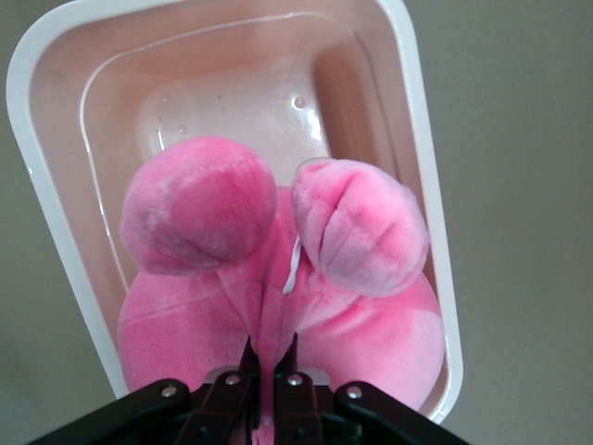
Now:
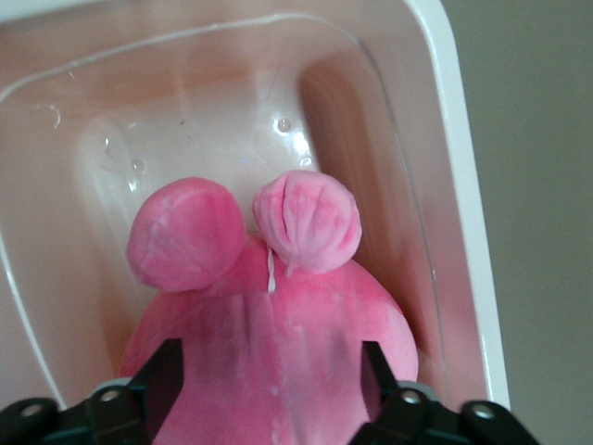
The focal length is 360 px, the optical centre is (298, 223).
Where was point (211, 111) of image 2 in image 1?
[242, 89]
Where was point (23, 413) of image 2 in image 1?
on the gripper
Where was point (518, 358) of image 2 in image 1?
[495, 315]
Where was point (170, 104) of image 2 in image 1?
[211, 81]
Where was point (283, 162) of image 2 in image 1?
[297, 133]
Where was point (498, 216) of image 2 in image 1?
[481, 187]
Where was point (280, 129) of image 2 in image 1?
[296, 105]
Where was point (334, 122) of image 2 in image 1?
[340, 101]
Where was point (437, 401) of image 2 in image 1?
on the gripper
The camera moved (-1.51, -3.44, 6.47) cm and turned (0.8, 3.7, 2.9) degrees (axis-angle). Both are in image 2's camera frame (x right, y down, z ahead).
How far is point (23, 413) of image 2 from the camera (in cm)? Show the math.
In image 1: it moves with the camera, so can't triangulate
Depth ≈ 9.9 cm
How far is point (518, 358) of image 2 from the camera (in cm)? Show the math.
In image 1: (495, 315)
Lens distortion: small
Without the rotation = (495, 315) rotated by (-0.8, -3.7, -2.9) degrees = (471, 308)
Disparity in y = 308 − 358 = -50 px
Pixels from centre = 308 − 223 = 85 px
Depth = (focal length × move down − pixels from centre × move ahead) / disparity = (360 × (-3.44) − 85 × 6.47) / (-50) = (-1238.4 − 549.95) / (-50) = -1788.35 / (-50) = 35.8 cm
